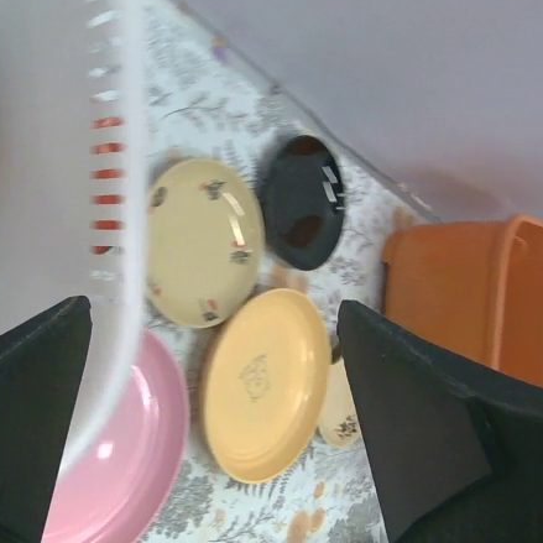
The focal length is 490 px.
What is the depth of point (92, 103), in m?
0.229
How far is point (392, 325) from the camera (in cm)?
11.7
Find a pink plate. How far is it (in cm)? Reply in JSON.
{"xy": [110, 496], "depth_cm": 39.5}
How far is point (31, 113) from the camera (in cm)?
25.6
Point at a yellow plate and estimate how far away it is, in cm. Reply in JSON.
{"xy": [267, 366], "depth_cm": 52.6}
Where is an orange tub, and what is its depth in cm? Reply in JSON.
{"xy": [470, 286], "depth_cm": 59.1}
